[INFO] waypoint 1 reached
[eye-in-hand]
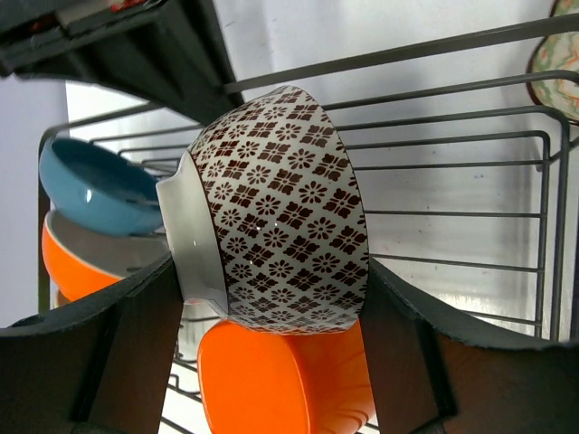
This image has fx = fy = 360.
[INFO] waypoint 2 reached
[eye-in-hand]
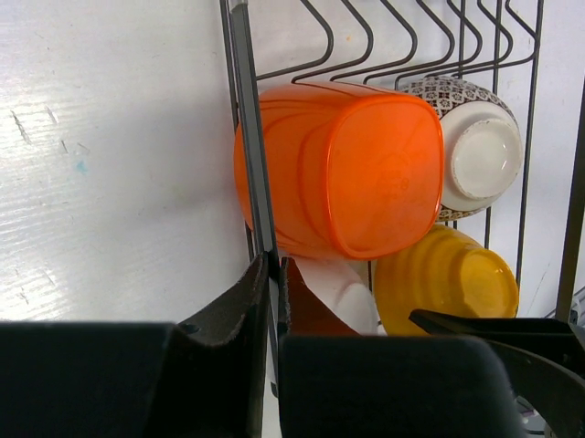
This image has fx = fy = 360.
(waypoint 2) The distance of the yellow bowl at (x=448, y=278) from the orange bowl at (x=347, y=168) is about 12.5 centimetres.
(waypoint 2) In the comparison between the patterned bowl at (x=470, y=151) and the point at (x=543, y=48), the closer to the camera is the patterned bowl at (x=470, y=151).
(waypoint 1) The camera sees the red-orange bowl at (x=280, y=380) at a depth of 19.2 centimetres.
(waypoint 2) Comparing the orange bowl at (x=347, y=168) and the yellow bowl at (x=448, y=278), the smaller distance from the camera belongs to the orange bowl.
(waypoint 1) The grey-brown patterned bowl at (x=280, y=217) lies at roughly 10.9 centimetres from the camera.
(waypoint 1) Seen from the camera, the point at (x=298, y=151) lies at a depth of 11.1 centimetres.
